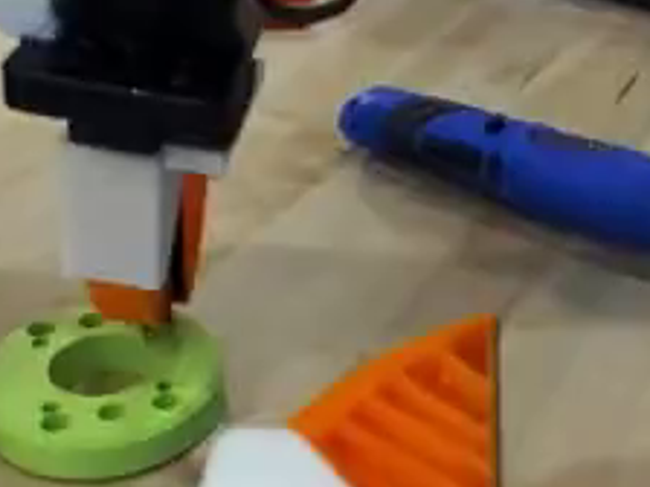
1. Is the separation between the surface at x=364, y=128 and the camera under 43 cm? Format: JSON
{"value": false}
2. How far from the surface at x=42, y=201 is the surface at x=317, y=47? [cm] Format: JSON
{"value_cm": 24.3}
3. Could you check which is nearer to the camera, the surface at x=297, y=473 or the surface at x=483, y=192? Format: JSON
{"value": "surface at x=297, y=473"}
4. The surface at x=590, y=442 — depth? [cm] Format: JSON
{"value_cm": 40.0}
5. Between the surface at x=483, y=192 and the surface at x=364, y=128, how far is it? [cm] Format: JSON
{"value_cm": 7.6}
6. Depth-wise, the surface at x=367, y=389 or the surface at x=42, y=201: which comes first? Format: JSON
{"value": "surface at x=367, y=389"}
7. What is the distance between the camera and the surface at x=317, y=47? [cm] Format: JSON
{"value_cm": 72.9}
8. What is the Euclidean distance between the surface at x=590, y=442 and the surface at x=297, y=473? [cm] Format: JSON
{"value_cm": 28.0}
